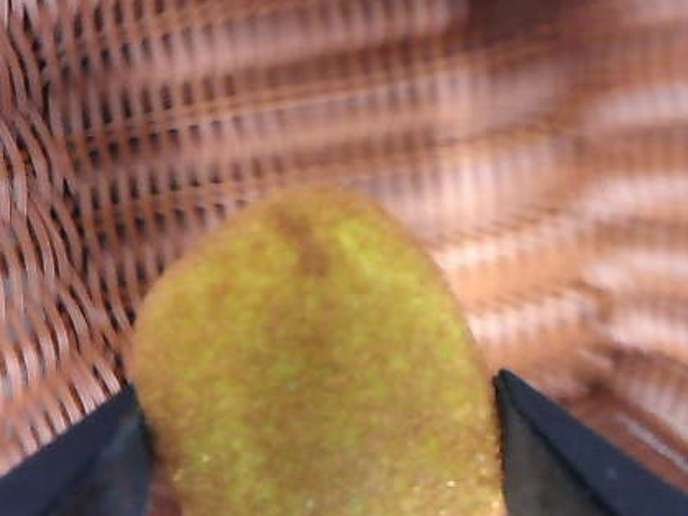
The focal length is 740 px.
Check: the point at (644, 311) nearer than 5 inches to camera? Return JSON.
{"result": false}
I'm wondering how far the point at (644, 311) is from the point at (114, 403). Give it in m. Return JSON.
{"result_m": 0.127}
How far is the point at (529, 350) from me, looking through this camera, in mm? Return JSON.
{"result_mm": 201}
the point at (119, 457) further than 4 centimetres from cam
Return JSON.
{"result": true}
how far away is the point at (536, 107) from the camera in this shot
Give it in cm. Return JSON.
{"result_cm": 18.8}
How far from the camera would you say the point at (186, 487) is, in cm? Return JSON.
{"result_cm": 11.4}
